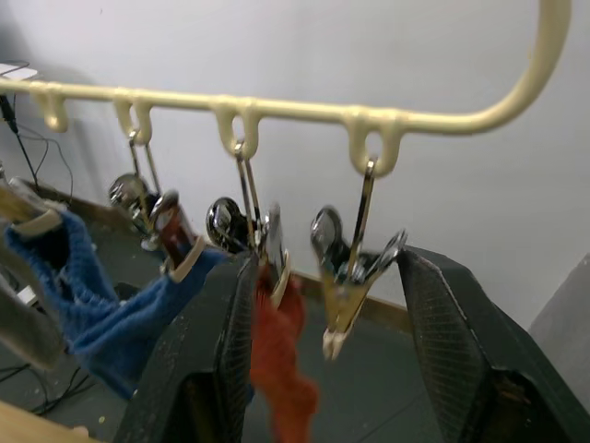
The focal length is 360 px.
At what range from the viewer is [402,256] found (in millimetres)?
102

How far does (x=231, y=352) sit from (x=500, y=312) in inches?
2.10

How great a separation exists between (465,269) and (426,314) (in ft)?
0.045

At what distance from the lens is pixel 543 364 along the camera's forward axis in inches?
2.47

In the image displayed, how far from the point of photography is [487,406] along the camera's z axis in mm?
63

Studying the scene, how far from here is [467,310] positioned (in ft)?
0.229

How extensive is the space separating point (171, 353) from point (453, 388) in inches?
2.14

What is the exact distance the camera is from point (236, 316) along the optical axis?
74mm

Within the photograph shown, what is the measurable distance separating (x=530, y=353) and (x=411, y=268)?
0.035 metres

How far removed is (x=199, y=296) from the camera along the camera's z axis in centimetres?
7.6

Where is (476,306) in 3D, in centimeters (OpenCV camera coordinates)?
(3.6, 1.8, 7.1)

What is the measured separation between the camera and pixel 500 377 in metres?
0.061

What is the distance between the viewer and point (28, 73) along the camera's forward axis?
34.62 inches

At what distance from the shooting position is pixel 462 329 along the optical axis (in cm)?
6.8

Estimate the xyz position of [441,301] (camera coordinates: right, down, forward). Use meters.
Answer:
(0.032, 0.018, 0.077)

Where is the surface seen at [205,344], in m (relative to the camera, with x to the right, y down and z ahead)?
(-0.016, 0.023, 0.065)
